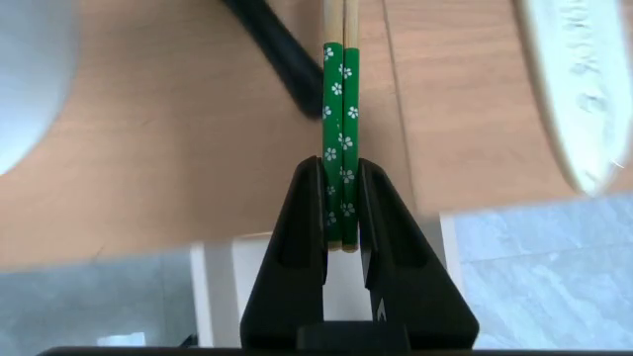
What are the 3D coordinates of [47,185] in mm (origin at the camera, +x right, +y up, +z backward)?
(-135, -5, -162)

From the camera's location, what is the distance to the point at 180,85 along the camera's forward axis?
0.538 feet

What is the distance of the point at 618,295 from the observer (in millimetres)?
885

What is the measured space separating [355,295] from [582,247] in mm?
755

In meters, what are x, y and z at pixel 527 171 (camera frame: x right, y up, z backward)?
(0.103, 0.002, -0.156)

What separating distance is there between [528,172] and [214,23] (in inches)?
6.83

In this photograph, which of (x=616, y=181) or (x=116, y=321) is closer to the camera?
(x=616, y=181)

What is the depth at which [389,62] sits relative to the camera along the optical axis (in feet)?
0.54

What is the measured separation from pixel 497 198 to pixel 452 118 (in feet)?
0.15

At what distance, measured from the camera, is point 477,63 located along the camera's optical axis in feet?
0.53

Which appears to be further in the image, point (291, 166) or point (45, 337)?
point (45, 337)

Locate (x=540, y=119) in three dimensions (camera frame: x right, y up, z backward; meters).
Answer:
(0.109, 0.028, -0.155)

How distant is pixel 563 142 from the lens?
0.15m

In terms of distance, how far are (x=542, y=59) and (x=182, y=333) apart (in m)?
1.05

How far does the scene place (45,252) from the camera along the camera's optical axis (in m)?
0.16

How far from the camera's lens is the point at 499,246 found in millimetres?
903

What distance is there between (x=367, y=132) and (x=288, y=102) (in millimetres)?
42

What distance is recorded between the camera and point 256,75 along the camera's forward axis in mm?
164

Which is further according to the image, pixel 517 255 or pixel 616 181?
pixel 517 255

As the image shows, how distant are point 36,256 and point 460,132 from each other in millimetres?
220

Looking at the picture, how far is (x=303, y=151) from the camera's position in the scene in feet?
0.53
